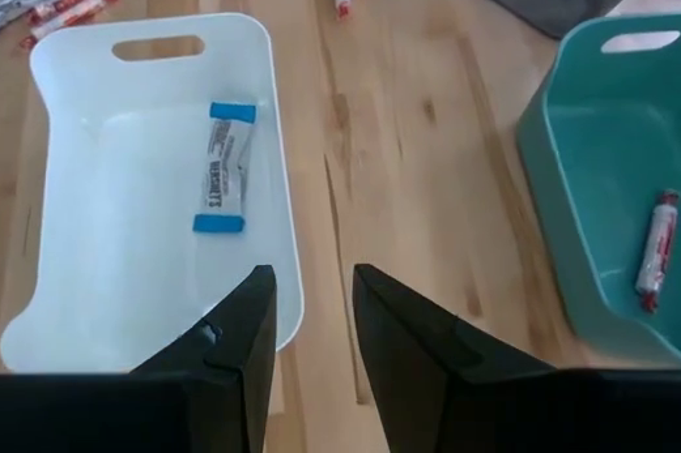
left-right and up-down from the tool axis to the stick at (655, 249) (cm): 22.8 to the right, 6.1 down
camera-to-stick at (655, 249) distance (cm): 27.1
